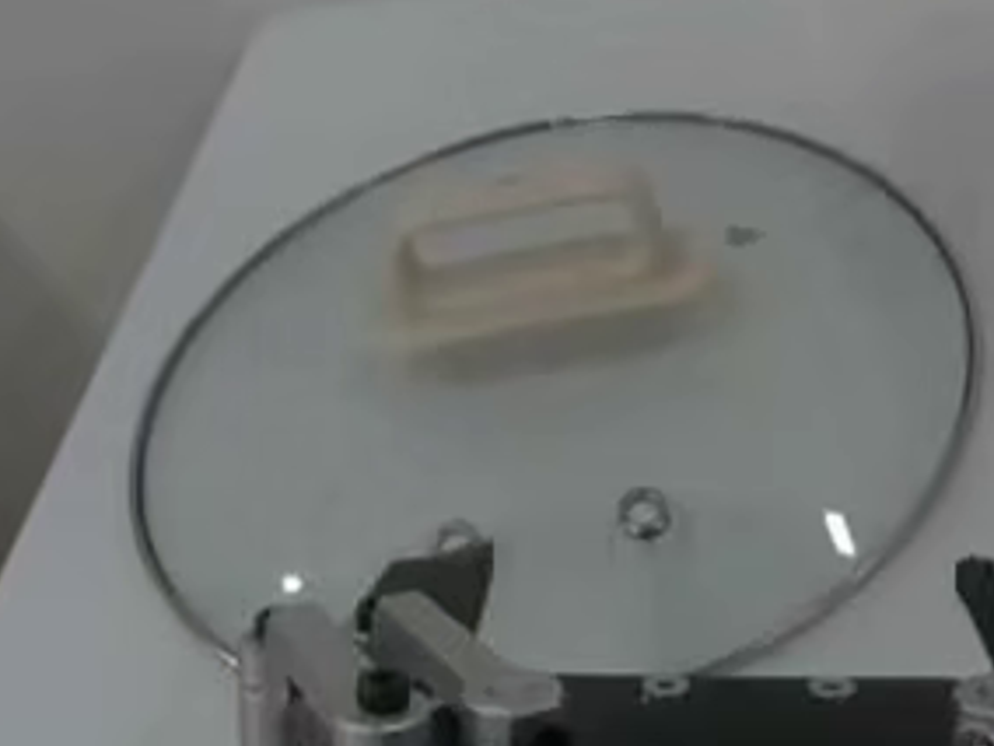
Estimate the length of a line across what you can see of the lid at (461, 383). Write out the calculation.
Real size ≈ 27.8 cm
Opposite edges: (163, 371), (971, 406)
Size in pixels = √((971 - 163)² + (406 - 371)²) = 809 px
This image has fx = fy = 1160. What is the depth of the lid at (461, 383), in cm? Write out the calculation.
Distance = focal length × real size / size in pixels = 1160 × 27.8 / 809 = 39.9 cm
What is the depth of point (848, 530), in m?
0.314
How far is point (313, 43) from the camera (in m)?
0.604
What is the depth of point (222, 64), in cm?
65.4
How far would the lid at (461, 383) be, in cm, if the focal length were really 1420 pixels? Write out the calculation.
Distance = focal length × real size / size in pixels = 1420 × 27.8 / 809 = 48.8 cm
